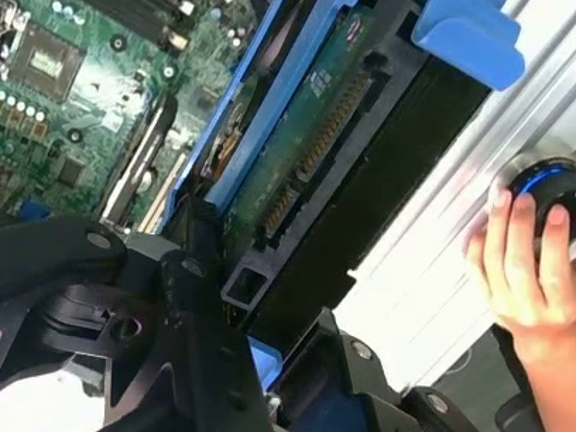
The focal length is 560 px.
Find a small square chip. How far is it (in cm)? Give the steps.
Position in the image: (47, 64)
Opposite edges: (19, 49), (76, 78)
Size in pixels = sqrt((76 - 19)^2 + (78 - 49)^2) = 64 px
True size: about 4.2 cm
Depth = focal length * true size / size in pixels = 560 * 4.2 / 64 = 36.8 cm
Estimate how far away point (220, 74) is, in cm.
39.1
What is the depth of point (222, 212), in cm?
14.7
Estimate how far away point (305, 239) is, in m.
0.115
